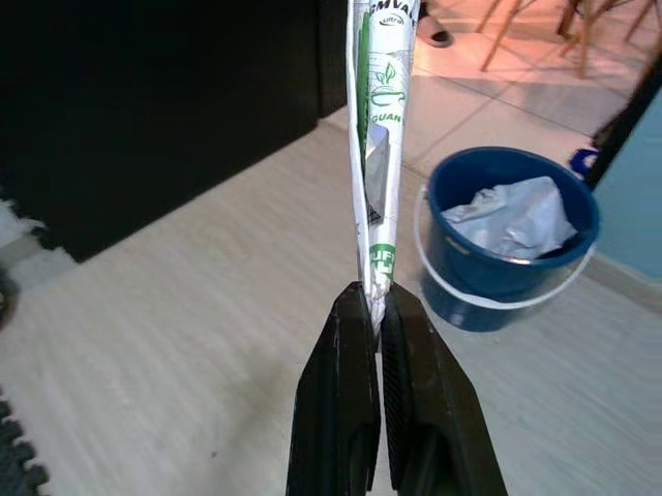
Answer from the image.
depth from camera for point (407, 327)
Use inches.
3.2 inches from the camera.

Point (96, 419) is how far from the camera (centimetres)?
Around 82.3 centimetres.

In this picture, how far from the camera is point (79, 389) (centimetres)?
86.0 centimetres.

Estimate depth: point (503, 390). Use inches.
Close to 33.0 inches.

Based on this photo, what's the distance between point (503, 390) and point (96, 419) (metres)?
Straight line: 0.794 metres.

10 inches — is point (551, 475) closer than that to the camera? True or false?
false

